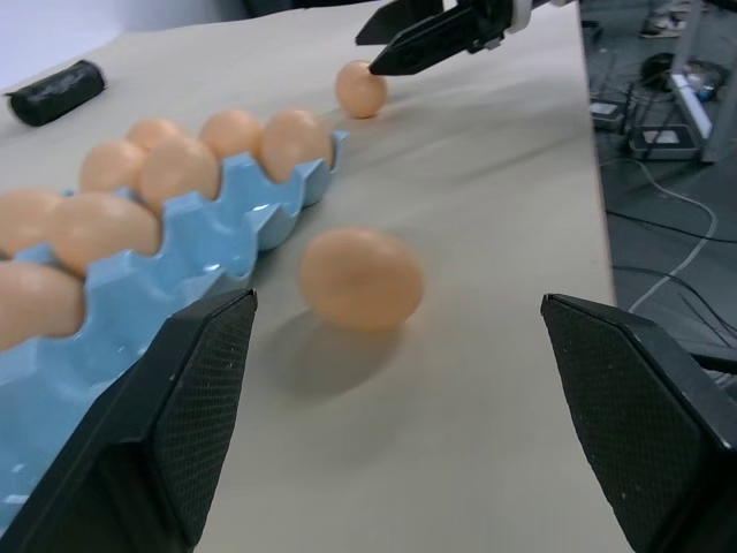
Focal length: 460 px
Q: how much behind point [591, 431] is point [119, 202]
(in cm)
A: 11.4
Q: how much behind point [496, 186] is point [440, 55]
(in cm)
A: 7.2
Q: how much behind point [323, 266] is point [222, 120]
(in cm)
A: 10.7
Q: Say the depth of point [571, 249]. (in cm)
A: 19.6
